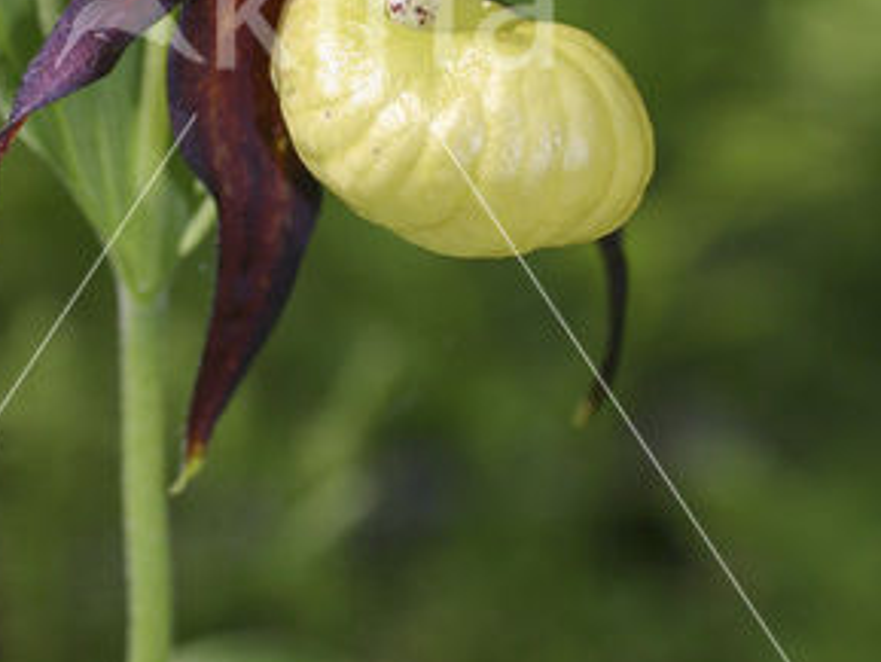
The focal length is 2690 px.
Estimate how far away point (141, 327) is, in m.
0.222
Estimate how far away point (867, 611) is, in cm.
28.7
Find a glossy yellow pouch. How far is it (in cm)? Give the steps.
Location: (458, 114)
Edge pixels: (278, 35), (641, 196)
Size in the image = sqrt((641 - 278)^2 + (196 - 35)^2) = 397 px
Real size: about 3.1 cm
Distance = focal length * real size / size in the image = 2690 * 3.1 / 397 = 21.0 cm
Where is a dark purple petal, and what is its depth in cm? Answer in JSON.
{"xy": [47, 86], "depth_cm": 20.1}
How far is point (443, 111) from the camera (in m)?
0.207
